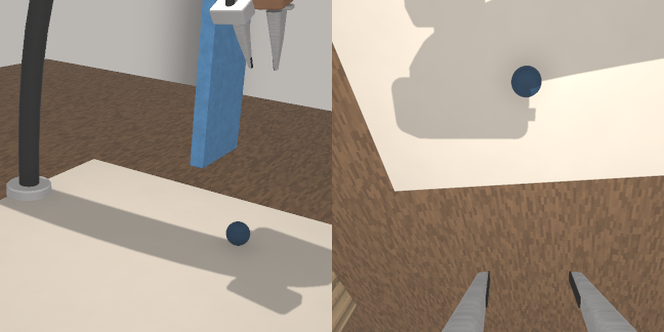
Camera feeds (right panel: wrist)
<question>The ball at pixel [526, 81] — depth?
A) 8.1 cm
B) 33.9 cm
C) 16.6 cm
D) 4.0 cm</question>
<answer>B</answer>
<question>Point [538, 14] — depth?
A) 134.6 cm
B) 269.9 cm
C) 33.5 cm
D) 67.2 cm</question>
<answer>C</answer>
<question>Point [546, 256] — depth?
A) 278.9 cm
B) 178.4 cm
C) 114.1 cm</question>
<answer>B</answer>
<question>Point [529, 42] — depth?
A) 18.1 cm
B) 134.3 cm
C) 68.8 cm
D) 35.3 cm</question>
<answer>D</answer>
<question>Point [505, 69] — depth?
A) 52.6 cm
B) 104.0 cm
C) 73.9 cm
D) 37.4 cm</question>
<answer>D</answer>
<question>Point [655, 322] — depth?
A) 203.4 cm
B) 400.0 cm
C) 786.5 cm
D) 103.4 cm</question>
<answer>A</answer>
